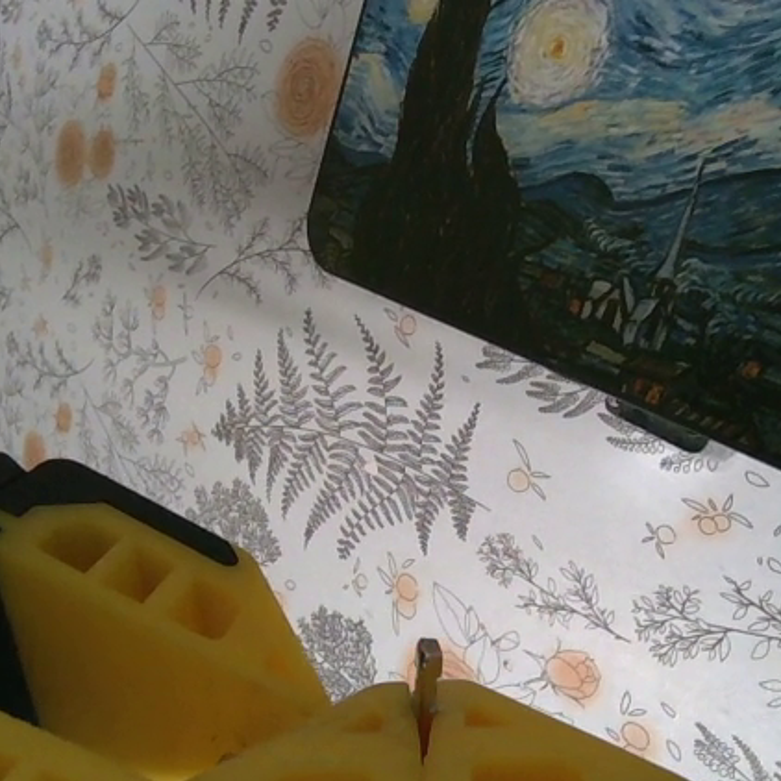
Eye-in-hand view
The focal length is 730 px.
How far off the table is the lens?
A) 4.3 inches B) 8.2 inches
B
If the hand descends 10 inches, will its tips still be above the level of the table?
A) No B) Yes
A
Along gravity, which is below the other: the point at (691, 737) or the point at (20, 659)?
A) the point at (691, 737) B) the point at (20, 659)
A
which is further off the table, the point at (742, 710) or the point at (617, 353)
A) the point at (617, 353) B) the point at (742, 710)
A
